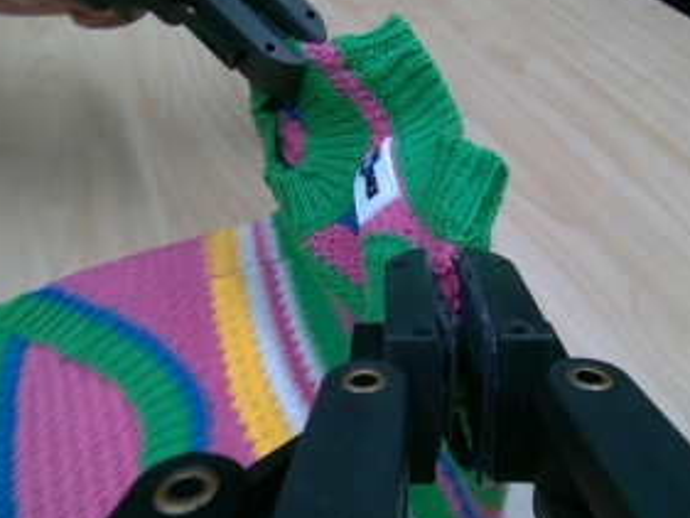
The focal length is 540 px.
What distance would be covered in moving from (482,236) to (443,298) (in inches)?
1.05

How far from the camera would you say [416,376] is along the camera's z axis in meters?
0.07

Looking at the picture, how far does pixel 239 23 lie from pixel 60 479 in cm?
15.5

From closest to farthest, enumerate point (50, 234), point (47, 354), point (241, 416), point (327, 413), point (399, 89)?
point (327, 413) → point (399, 89) → point (241, 416) → point (47, 354) → point (50, 234)

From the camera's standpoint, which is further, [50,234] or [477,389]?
[50,234]

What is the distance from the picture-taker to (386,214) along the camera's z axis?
0.13 m

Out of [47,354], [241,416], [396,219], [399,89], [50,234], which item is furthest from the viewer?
[50,234]

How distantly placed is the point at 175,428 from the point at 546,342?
0.502ft

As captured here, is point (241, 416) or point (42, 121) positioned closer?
point (241, 416)

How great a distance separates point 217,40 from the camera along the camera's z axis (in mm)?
178

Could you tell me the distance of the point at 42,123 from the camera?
32.2 centimetres

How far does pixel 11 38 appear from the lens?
1.281ft

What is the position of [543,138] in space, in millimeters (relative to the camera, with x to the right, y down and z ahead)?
(118, -71, 306)

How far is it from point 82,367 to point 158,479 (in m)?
0.17

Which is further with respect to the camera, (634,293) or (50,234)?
(50,234)

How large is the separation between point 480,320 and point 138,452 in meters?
0.15

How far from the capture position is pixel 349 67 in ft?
0.56

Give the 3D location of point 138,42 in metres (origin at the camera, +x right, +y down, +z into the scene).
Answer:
(-0.141, -0.149, 0.383)

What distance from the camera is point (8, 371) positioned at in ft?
0.69

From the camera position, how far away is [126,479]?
17.8 cm

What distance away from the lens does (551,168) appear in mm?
287

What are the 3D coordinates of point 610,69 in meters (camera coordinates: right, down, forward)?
(0.186, -0.133, 0.354)

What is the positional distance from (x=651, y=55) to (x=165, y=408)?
0.39 meters
